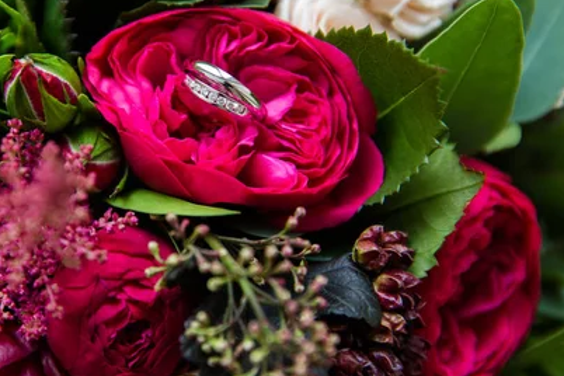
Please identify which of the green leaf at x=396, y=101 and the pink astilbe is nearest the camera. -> The pink astilbe
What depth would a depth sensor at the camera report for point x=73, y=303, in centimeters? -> Approximately 27.1 cm
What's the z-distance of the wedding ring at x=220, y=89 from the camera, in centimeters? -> Approximately 27.5 cm
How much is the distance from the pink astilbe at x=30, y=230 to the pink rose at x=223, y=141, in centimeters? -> Approximately 5.5 cm
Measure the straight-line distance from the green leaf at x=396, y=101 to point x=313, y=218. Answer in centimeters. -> Approximately 3.7 cm
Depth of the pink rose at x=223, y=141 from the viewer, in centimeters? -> Approximately 27.6 cm
